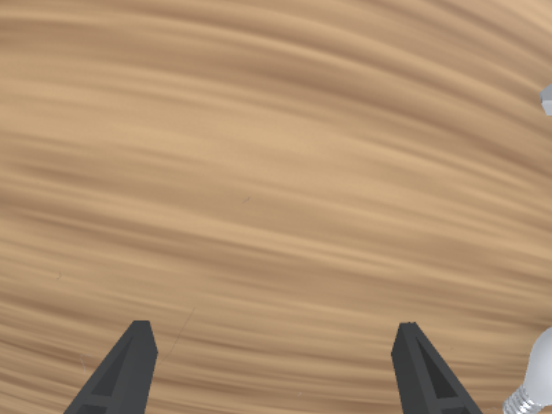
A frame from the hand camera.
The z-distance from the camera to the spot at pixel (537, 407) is 0.122 m.
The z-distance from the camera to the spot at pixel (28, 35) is 0.082 m.
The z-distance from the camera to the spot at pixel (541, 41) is 0.084 m.
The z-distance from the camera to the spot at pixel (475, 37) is 0.085 m.
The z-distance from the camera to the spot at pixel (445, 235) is 0.110 m.
